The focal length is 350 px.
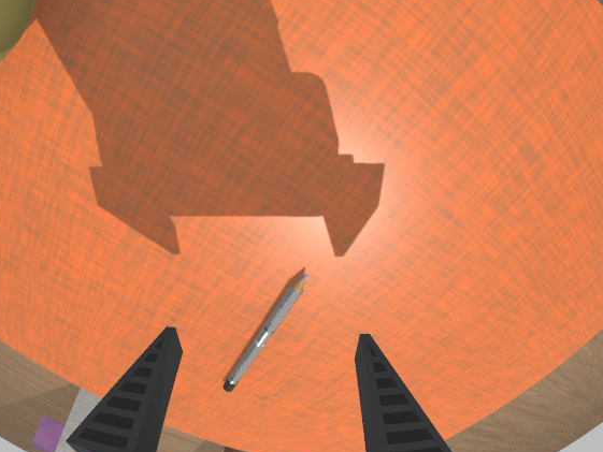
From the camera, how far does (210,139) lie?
0.138m

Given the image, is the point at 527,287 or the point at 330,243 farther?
the point at 527,287

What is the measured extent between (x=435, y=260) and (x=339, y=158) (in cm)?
7.8

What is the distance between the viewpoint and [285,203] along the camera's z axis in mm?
155

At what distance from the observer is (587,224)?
0.166 meters

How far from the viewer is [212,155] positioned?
14.2cm

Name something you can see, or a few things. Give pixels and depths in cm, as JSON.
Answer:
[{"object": "pencil", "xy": [266, 332], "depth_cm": 19.0}]

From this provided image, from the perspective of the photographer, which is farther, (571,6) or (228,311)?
(228,311)

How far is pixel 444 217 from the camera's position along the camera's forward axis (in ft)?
0.528

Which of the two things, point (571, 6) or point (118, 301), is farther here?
point (118, 301)

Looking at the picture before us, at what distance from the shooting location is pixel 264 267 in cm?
17.4

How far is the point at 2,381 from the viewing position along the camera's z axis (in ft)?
5.210

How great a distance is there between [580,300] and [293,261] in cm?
22.1

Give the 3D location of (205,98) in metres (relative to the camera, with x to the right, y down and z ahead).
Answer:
(-0.038, -0.051, 0.129)

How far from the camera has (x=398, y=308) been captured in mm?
192

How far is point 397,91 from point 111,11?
0.121 meters

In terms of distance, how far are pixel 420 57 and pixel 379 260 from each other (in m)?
0.099

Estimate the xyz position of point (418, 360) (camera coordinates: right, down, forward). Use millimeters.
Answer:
(82, 93, 221)
